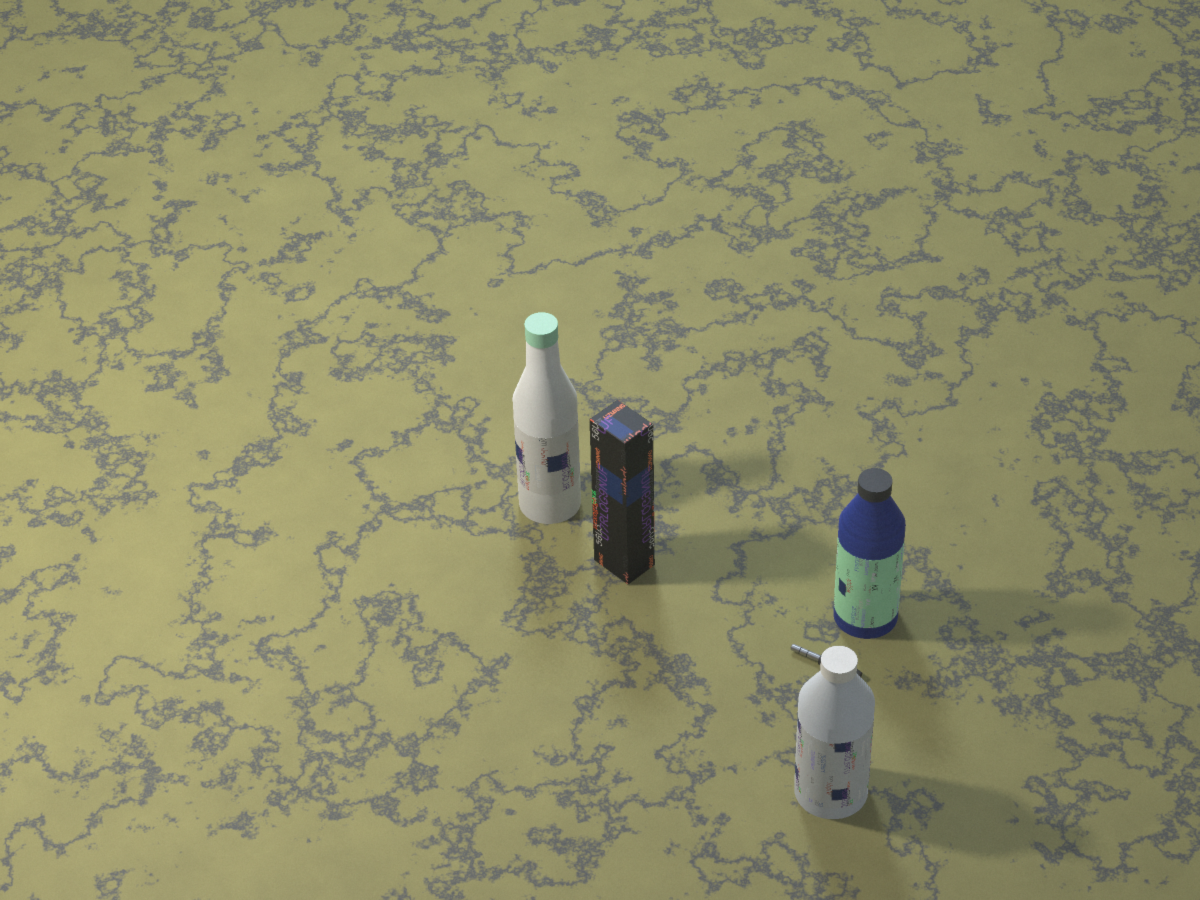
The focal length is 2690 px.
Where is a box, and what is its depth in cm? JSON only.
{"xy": [622, 491], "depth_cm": 243.0}
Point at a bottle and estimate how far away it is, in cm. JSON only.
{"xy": [869, 559], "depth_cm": 238.5}
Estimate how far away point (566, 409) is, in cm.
247.9
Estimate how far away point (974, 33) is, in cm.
311.7
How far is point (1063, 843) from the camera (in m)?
2.291
